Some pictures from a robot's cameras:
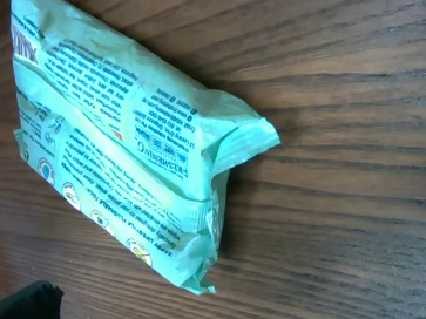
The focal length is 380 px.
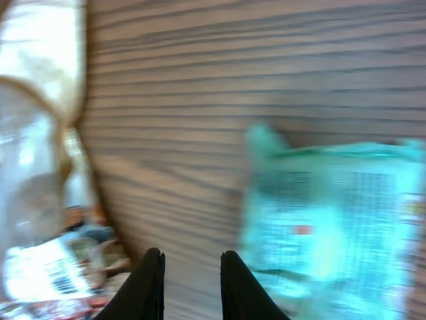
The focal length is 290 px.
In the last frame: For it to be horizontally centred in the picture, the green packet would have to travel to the left.
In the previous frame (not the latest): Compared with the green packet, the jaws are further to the right in the image.
